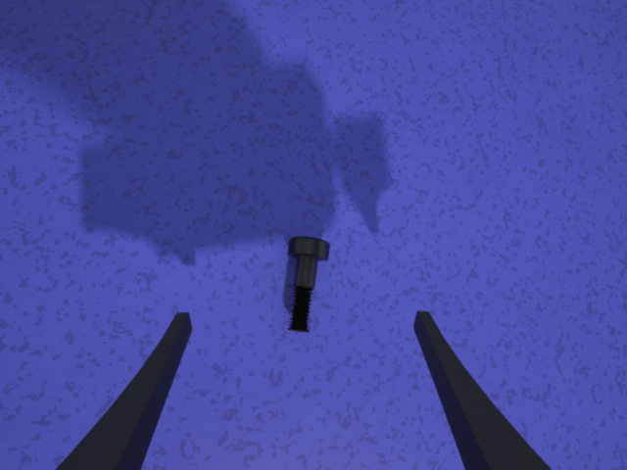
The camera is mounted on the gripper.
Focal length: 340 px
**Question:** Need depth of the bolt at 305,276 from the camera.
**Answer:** ~175 millimetres.

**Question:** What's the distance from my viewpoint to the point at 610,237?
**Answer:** ~235 millimetres.

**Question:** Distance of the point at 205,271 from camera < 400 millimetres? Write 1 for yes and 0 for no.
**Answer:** 1

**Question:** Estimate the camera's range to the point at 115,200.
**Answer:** ~182 millimetres.

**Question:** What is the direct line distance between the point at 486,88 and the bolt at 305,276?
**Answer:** ~193 millimetres.

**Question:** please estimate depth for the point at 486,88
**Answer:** ~242 millimetres.

